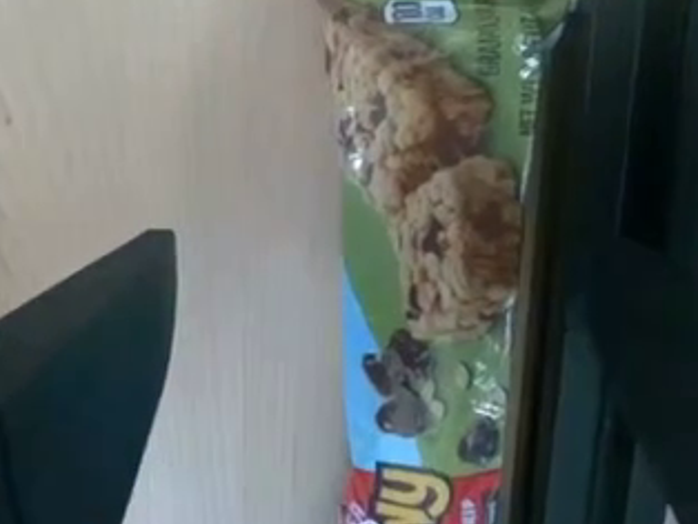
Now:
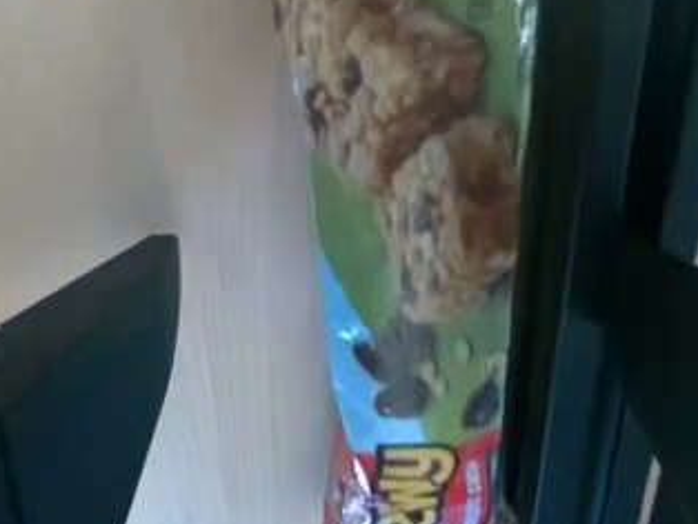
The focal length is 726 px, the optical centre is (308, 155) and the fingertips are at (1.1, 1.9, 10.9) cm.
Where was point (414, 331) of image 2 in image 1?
[415, 347]
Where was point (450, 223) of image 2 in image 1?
[454, 248]
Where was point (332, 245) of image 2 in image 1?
[352, 261]
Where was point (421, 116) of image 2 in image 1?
[433, 150]
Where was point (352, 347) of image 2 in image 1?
[361, 359]
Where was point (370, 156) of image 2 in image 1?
[388, 179]
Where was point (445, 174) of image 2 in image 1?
[452, 203]
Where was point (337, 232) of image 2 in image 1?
[357, 248]
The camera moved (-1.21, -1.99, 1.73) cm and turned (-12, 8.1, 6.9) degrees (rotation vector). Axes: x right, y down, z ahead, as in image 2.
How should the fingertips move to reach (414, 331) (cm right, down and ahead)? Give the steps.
Match in image 1: (415, 347)
Lens distortion: small
With the camera's turn undone = (415, 347) rotated by (12, -8.1, -6.9) degrees = (322, 182)
Disparity in y = 182 - 331 = -149 px
Pixels from centre = 182 - 155 = 27 px
Depth = (focal length * move down - pixels from centre * move ahead) / disparity = (726 * (-1.99) - 27 * 1.73) / (-149) = (-1444.74 - 46.71) / (-149) = -1491.45 / (-149) = 10.0 cm
Right of the camera = (x - centre x) * depth / focal length = (414 - 308) * 10.0 / 726 = 1.5 cm
Down from the camera = (y - centre y) * depth / focal length = (331 - 155) * 10.0 / 726 = 2.4 cm
From the fingertips = (right, down, depth) - fingertips = (1.5, 2.4, 10.0) - (1.1, 1.9, 10.9) = (0.4, 0.5, -0.9) cm
Between the fingers? yes
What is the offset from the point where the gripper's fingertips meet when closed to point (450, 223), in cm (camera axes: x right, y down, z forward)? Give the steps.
Match in image 1: (454, 248)
Lens distortion: small
With the camera's turn undone = (454, 248) rotated by (12, -8.1, -6.9) degrees = (350, 83)
Disparity in y = 83 - 223 = -140 px
Pixels from centre = 83 - 155 = -72 px
Depth = (focal length * move down - pixels from centre * move ahead) / disparity = (726 * (-1.99) - (-72) * 1.73) / (-140) = (-1444.74 - (-124.56)) / (-140) = -1320.18 / (-140) = 9.4 cm
Right of the camera = (x - centre x) * depth / focal length = (450 - 308) * 9.4 / 726 = 1.8 cm
Down from the camera = (y - centre y) * depth / focal length = (223 - 155) * 9.4 / 726 = 0.9 cm
From the fingertips = (right, down, depth) - fingertips = (1.8, 0.9, 9.4) - (1.1, 1.9, 10.9) = (0.7, -1.0, -1.5) cm
Between the fingers? maybe
